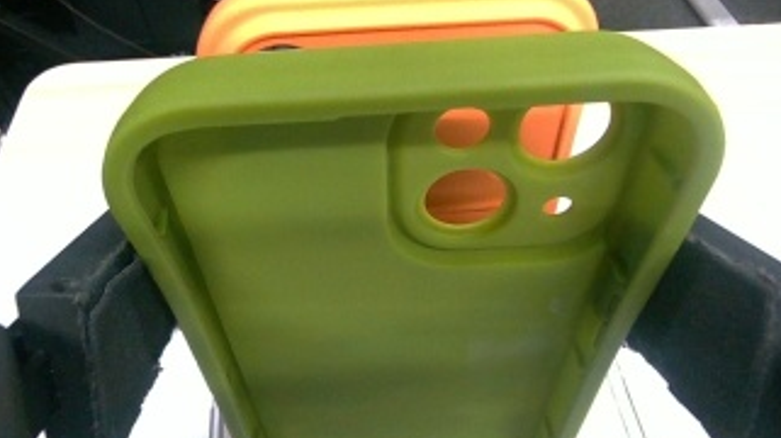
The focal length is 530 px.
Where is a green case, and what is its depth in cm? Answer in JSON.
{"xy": [407, 337], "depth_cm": 8.8}
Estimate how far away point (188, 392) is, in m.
0.202
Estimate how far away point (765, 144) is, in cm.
26.4
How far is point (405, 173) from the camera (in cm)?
6.8
